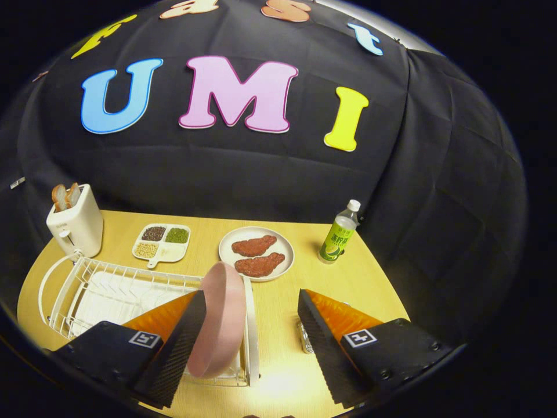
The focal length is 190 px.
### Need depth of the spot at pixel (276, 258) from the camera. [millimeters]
475 mm

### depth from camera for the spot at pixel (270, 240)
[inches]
21.3 in

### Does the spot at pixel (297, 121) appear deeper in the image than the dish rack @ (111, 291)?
yes

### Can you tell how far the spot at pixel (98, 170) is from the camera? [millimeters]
417 mm

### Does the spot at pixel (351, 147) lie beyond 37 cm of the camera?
yes

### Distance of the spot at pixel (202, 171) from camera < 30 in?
yes

